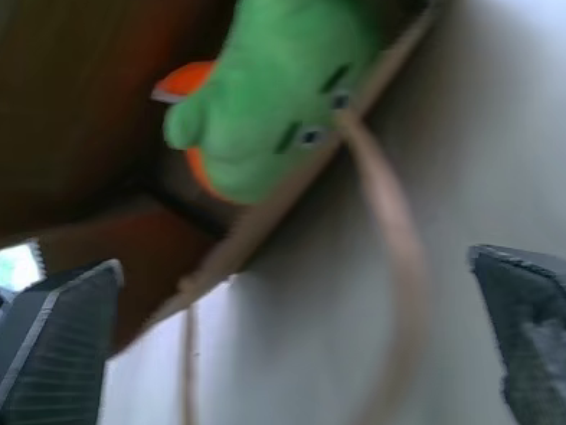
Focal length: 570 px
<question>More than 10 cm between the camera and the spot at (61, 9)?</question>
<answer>yes</answer>
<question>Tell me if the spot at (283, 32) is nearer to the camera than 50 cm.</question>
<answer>yes</answer>
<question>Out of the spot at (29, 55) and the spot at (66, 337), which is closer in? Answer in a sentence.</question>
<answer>The spot at (66, 337) is nearer.</answer>
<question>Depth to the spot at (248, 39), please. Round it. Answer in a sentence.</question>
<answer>It's 20 cm away.</answer>
